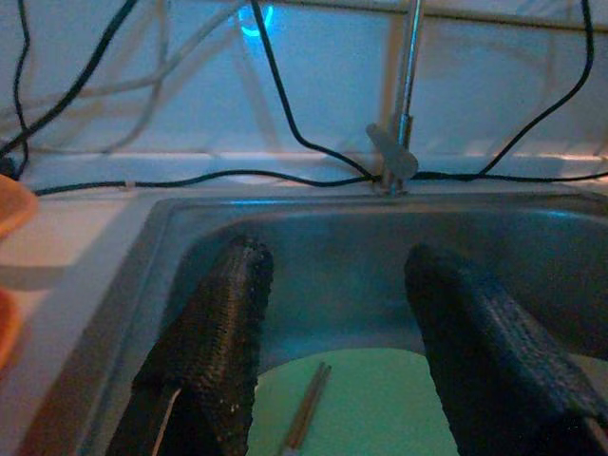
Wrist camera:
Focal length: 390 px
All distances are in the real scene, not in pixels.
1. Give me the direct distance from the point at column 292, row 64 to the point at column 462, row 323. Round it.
Estimated: 16 in.
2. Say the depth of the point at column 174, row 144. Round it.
I'd say 17 in.
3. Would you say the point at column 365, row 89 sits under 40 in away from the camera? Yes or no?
Yes.
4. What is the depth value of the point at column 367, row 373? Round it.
Its depth is about 16 in.
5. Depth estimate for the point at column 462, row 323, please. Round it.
Looks like 3 in.
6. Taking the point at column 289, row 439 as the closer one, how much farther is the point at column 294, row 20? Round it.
Looks like 3 in.
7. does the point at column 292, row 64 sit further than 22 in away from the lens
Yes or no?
No.
